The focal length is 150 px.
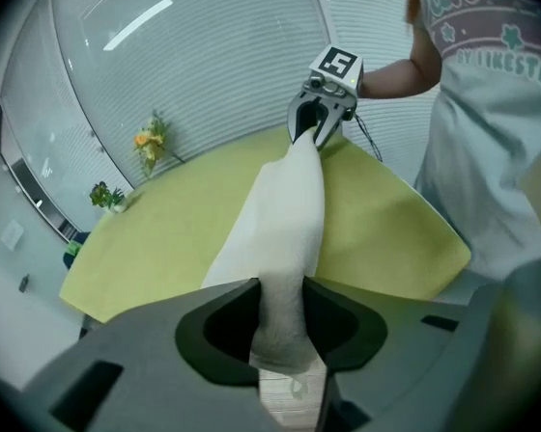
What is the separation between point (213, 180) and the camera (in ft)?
1.120

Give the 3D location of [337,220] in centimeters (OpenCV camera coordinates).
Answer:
(8.4, 0.6, 17.3)

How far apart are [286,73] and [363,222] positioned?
551 mm

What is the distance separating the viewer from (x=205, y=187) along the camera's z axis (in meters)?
0.332

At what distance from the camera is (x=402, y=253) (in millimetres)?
120

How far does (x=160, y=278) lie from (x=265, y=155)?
0.340 metres

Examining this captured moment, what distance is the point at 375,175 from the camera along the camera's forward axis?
199 millimetres

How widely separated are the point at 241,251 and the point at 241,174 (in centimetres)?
22.3

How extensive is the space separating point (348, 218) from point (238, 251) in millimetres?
135

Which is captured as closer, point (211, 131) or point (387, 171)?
point (387, 171)

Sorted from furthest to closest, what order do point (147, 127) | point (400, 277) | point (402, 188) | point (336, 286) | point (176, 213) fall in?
1. point (147, 127)
2. point (176, 213)
3. point (402, 188)
4. point (400, 277)
5. point (336, 286)

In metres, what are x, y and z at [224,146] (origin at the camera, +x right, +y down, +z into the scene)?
(-0.184, -0.276, 0.528)

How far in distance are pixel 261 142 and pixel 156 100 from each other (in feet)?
1.483

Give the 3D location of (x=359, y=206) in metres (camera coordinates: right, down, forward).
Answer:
(0.118, -0.011, 0.174)

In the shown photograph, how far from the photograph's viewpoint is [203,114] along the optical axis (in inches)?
17.57

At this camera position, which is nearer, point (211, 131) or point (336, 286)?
point (336, 286)

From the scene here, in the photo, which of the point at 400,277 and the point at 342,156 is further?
the point at 342,156

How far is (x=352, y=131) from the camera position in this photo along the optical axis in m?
0.535

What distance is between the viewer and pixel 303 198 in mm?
146

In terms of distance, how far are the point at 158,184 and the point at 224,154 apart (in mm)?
296

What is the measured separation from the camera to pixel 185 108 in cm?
41.8

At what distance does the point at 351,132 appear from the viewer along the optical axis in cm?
53.9

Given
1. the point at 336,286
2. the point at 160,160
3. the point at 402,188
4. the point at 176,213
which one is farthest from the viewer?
the point at 160,160
